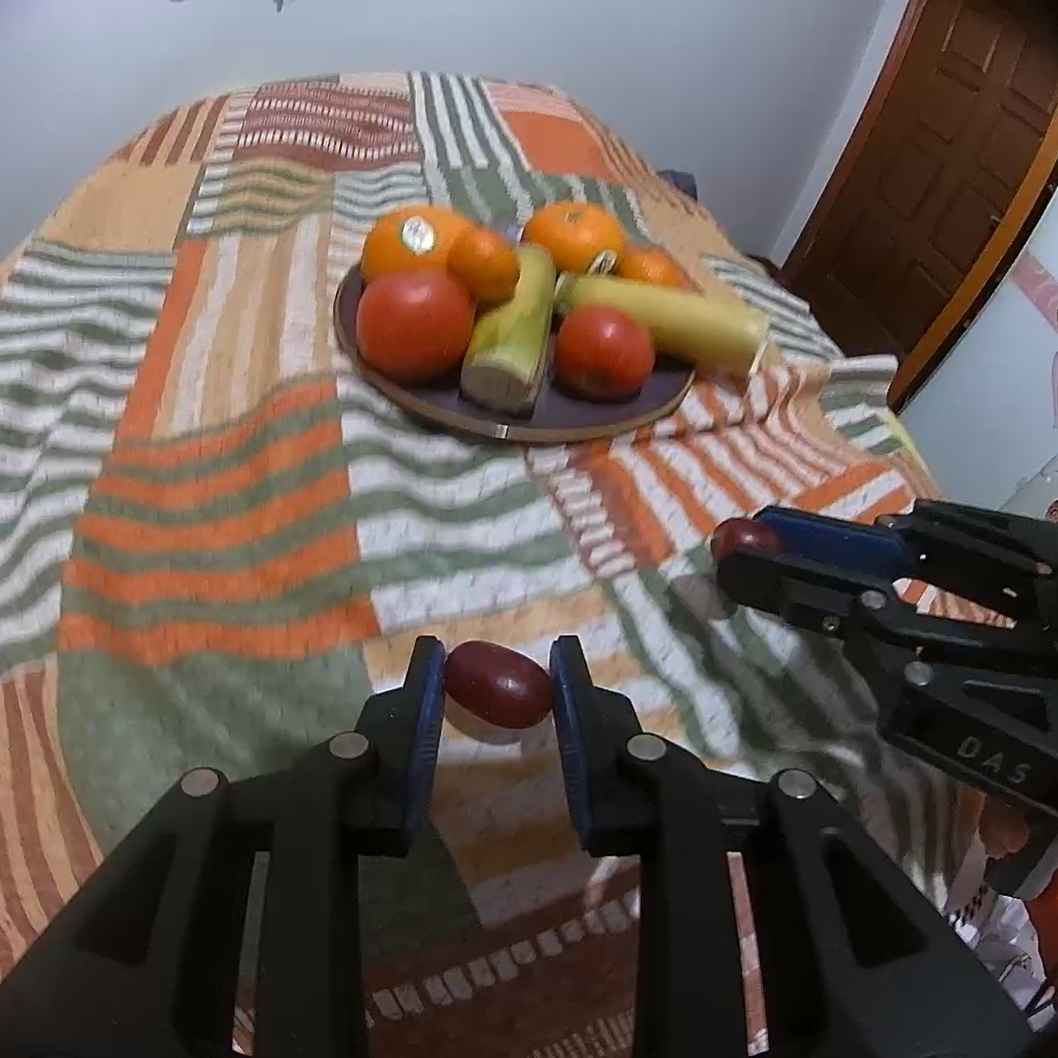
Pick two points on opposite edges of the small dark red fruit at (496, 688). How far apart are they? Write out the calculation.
True size ≈ 2.0 cm
Edge pixels: (482, 722), (514, 650)
Size in pixels = √((514 − 482)² + (722 − 650)²) = 79 px
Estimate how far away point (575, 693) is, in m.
0.10
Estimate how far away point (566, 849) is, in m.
0.12
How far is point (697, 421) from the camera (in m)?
0.23
